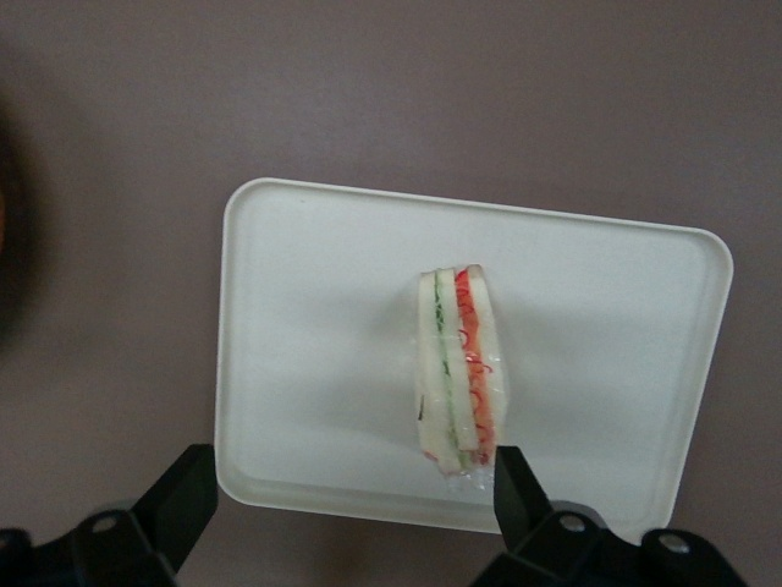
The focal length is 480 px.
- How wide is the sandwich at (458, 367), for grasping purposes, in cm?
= 6.3
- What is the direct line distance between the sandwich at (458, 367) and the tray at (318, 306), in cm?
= 12.0
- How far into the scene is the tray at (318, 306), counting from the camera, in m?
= 0.370
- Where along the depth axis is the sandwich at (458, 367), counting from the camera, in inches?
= 12.8
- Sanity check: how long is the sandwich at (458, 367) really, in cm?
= 14.5
